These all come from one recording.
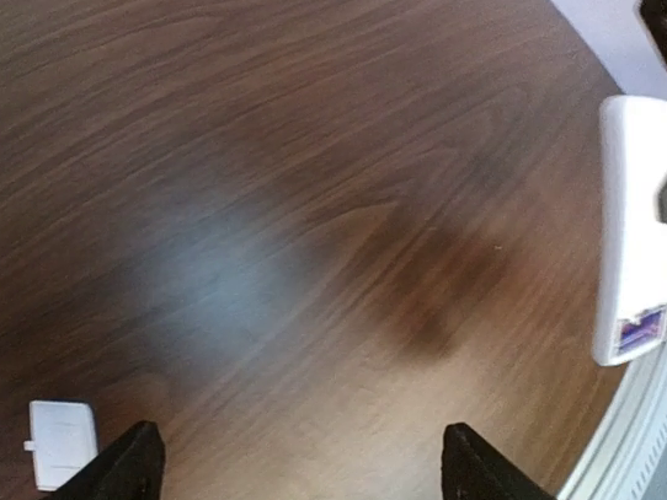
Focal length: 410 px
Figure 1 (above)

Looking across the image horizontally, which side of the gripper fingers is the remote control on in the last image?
right

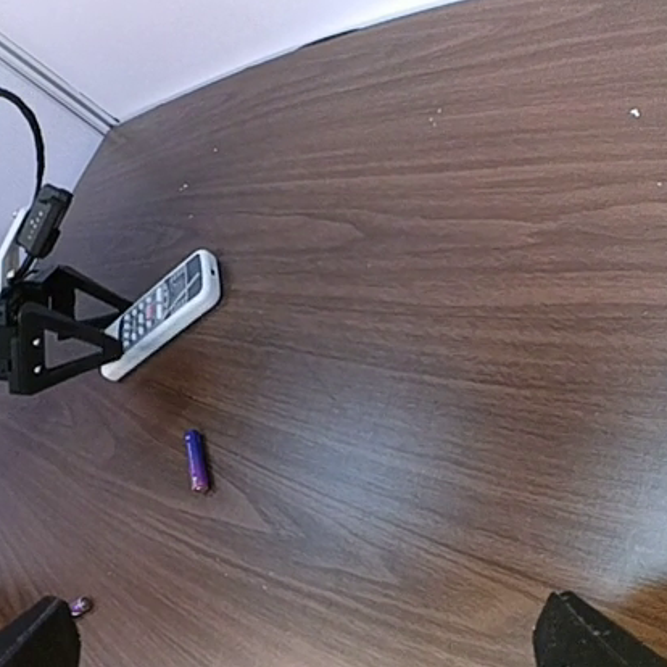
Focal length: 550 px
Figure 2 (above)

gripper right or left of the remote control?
right

